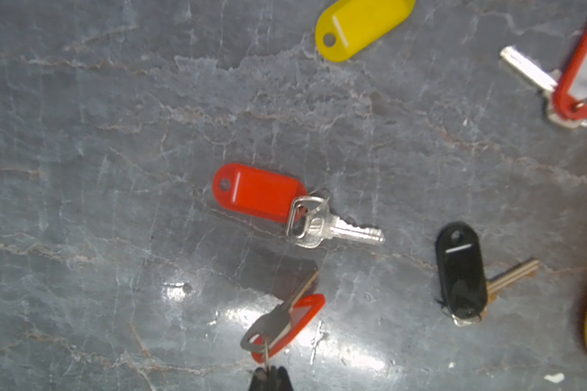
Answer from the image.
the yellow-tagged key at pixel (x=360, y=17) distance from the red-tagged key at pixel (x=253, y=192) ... 0.088 meters
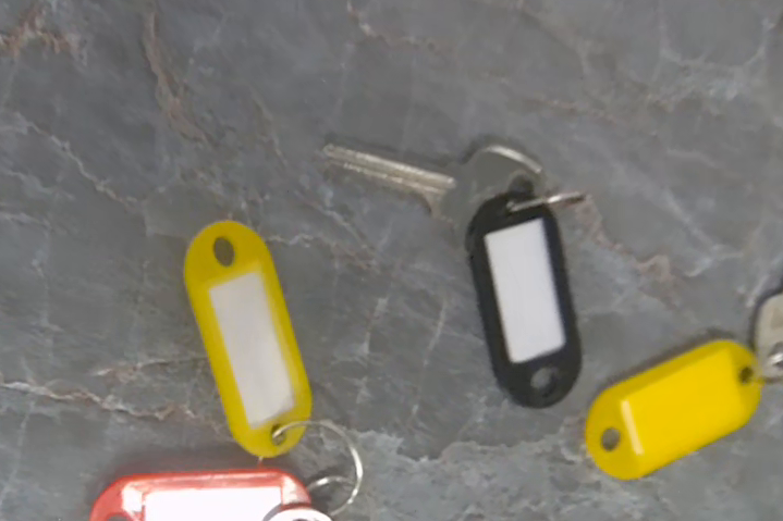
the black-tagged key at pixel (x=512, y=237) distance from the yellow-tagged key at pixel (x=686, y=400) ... 0.060 meters
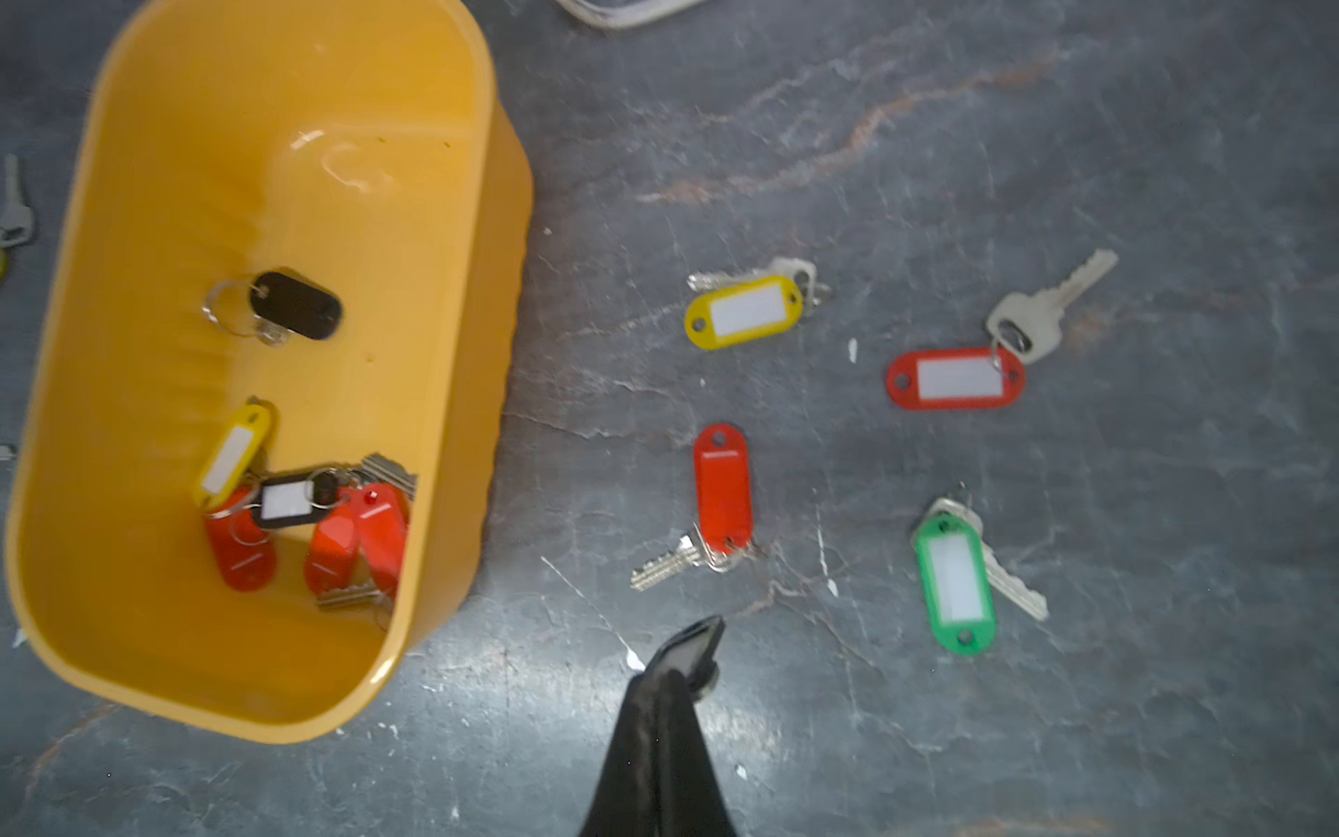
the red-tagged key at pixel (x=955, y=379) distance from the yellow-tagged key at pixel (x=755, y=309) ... 0.082 meters
